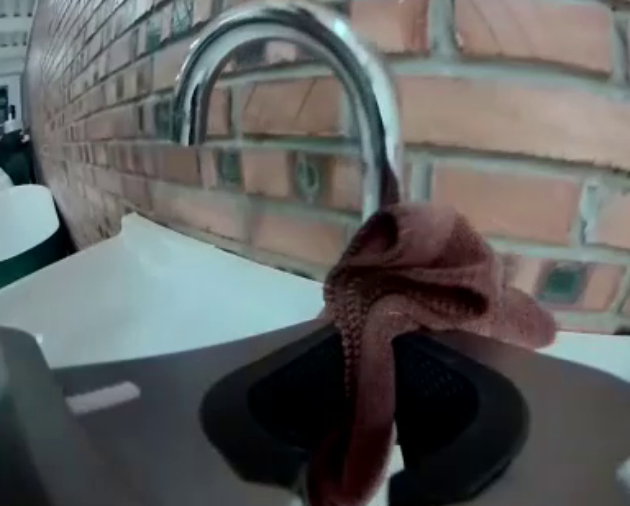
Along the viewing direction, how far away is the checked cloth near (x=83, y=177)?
I can't spot any checked cloth.

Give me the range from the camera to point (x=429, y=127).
141 millimetres

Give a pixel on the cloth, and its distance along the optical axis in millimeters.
(x=401, y=306), 95 millimetres

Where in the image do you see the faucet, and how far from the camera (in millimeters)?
(x=376, y=97), 84 millimetres

